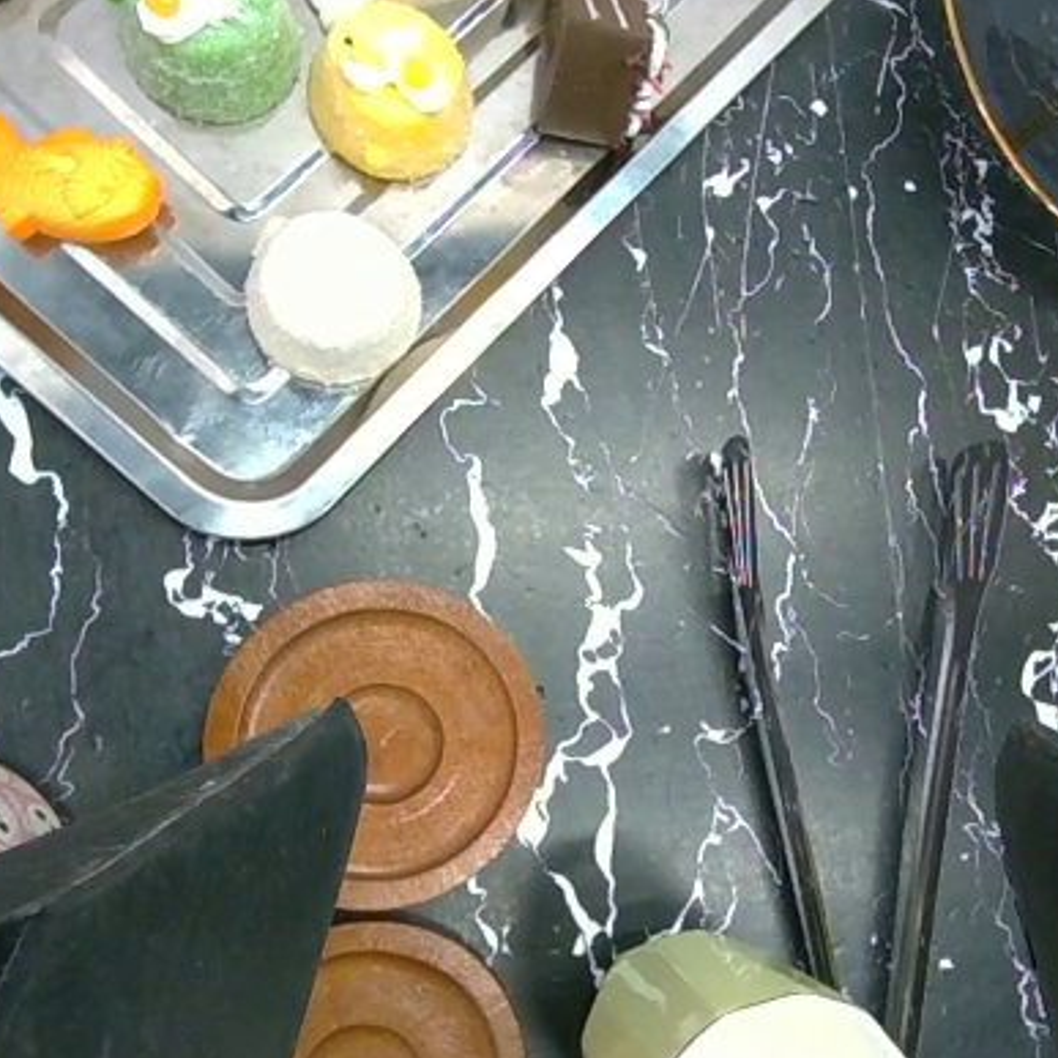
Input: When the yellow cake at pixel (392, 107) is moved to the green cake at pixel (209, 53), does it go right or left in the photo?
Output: left
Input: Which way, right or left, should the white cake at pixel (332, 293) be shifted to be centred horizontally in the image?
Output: right
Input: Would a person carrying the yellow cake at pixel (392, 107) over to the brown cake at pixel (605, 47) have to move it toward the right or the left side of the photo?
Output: right
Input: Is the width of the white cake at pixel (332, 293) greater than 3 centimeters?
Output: yes
